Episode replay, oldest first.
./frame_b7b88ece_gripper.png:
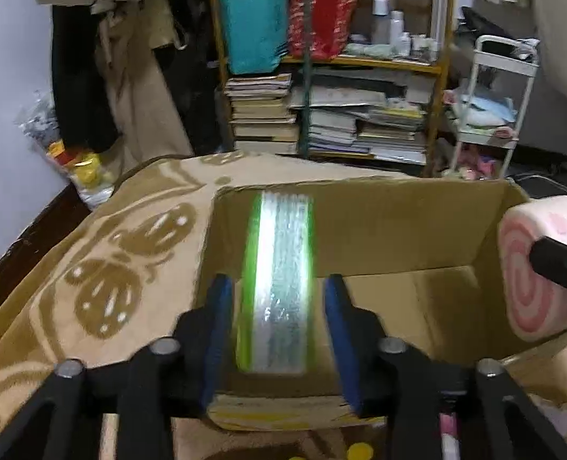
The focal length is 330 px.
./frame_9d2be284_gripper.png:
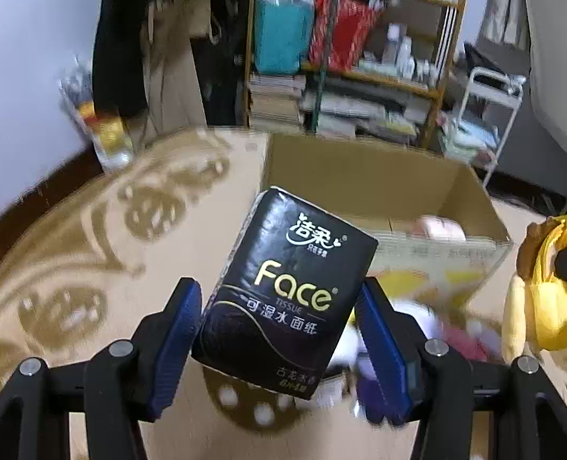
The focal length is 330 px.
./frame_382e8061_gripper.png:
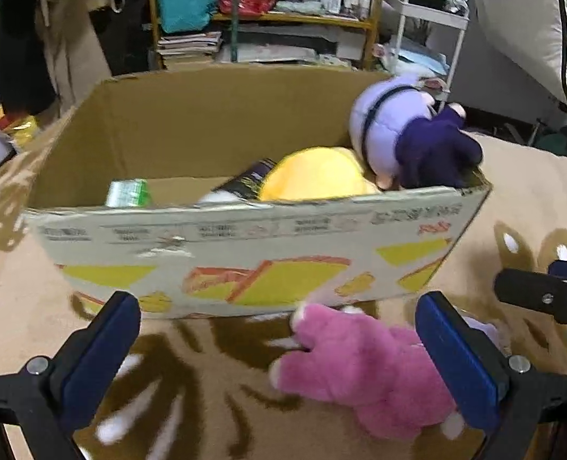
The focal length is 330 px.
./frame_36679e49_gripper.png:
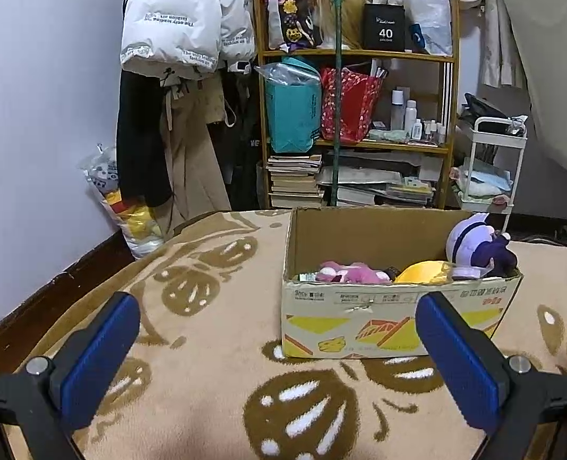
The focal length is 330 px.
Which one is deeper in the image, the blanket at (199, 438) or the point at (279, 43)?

point at (279, 43)

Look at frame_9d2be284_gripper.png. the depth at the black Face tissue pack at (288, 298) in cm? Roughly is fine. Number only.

10

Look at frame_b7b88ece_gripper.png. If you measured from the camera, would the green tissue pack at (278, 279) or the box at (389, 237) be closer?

green tissue pack

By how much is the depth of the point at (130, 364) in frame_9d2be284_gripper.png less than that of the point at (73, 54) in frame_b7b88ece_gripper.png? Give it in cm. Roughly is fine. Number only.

59

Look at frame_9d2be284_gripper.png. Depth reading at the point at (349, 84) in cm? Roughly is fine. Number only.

105

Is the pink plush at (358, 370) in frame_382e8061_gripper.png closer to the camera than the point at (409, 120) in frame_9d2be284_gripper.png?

Yes

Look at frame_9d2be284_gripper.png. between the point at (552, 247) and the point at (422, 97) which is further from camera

point at (422, 97)

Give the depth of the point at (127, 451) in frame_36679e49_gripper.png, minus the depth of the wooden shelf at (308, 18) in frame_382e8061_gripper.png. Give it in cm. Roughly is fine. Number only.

-58

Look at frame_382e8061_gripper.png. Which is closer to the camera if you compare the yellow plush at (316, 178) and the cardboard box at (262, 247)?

cardboard box

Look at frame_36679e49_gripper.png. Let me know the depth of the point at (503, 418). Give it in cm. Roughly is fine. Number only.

5

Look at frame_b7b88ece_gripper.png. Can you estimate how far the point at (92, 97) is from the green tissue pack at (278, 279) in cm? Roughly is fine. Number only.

91

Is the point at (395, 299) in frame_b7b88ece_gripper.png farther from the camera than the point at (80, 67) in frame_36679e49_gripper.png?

No

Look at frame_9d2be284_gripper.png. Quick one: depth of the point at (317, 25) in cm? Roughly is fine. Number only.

89

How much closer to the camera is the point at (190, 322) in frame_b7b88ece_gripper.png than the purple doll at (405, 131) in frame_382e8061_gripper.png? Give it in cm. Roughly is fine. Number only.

9

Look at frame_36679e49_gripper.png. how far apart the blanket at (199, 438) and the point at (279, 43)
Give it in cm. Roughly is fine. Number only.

111

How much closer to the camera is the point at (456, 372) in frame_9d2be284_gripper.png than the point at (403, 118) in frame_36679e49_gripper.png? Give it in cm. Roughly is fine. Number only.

104

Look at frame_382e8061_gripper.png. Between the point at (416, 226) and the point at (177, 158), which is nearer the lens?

point at (416, 226)

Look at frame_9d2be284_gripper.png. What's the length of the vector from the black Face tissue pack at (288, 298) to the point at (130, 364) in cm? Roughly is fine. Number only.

5

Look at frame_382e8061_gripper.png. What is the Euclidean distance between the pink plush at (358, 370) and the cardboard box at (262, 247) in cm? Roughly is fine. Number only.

8

